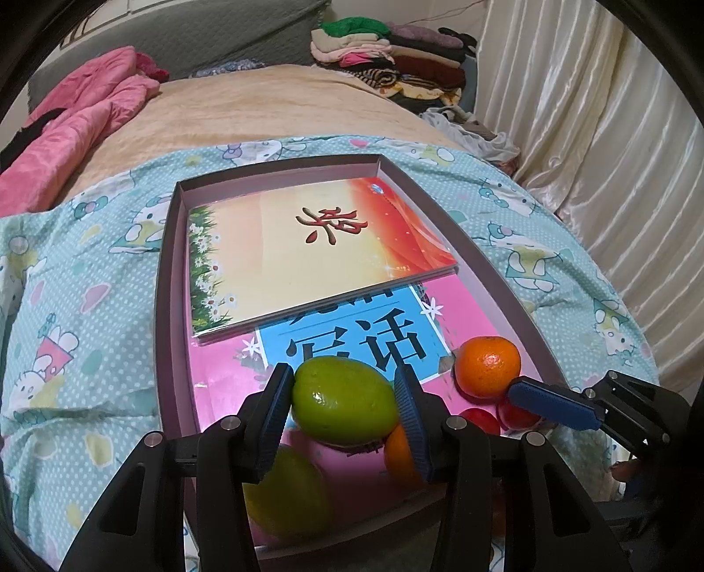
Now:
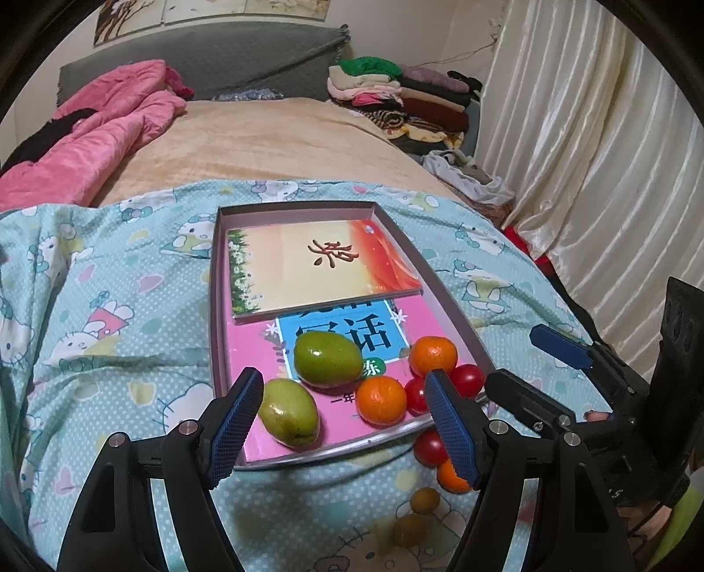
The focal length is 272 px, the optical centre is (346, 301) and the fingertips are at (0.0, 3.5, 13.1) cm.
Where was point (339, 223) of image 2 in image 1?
[336, 184]
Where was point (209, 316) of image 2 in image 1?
[156, 339]
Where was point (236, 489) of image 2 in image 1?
out of view
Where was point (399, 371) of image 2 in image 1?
[442, 394]
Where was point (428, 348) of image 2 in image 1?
[483, 355]
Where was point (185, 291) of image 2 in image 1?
[136, 302]
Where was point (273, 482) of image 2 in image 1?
out of view
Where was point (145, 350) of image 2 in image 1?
[87, 399]
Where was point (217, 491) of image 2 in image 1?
out of view
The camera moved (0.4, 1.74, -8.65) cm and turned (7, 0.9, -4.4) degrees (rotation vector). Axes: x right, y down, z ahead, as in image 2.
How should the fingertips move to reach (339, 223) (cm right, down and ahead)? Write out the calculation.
In image 1: (336, 184)
Lens distortion: small
Corrected for the turn = (336, 184) rotated by (-7, -0.9, 4.4) degrees = (340, 221)
Parallax in y = 221 - 223 = -2 px, too small to triangulate
Depth by eye ≈ 36.0 cm
Right of the camera ≈ -1.0 cm
Down from the camera ≈ -10.6 cm
Offset = (right, down, depth) - fingertips = (-1.0, -10.6, 36.0) - (0.0, 3.5, 13.1) = (-1.0, -14.1, 22.9) cm
If I closed now, would that point be between the fingertips? no
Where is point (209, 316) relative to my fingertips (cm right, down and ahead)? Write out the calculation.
In image 1: (156, 339)
Lens distortion: too large to triangulate
Depth by eye ≈ 19.9 cm
Right of the camera ≈ -11.1 cm
Down from the camera ≈ 1.2 cm
Offset = (right, down, depth) - fingertips = (-11.1, 1.2, 19.9) - (0.0, 3.5, 13.1) = (-11.1, -2.3, 6.8) cm
If I closed now, would that point be between the fingertips? no
